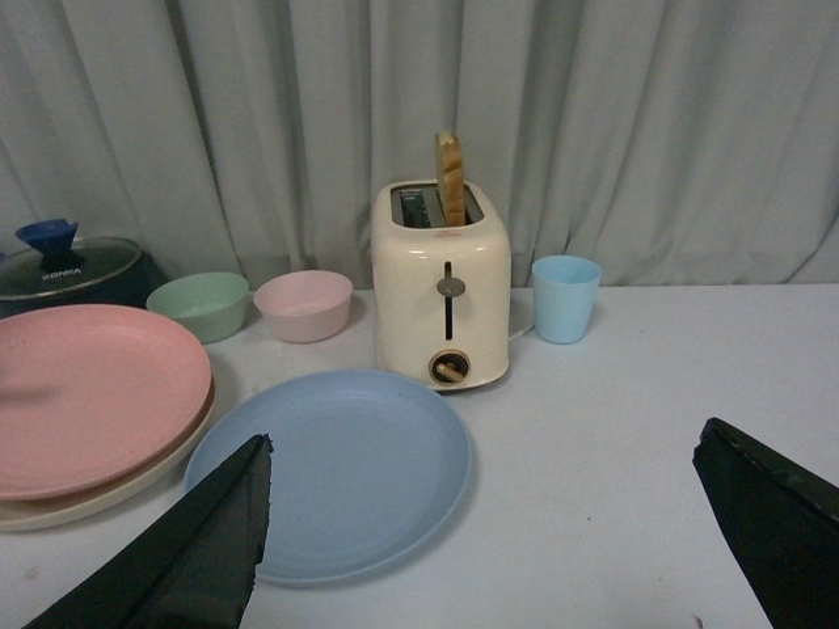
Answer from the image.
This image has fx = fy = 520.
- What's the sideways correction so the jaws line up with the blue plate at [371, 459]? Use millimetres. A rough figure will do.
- Something like 50 mm to the left.
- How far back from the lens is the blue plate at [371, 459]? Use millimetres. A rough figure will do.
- About 442 mm from the camera.
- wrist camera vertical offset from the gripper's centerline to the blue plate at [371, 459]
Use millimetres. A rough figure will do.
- Around 253 mm down, I think.
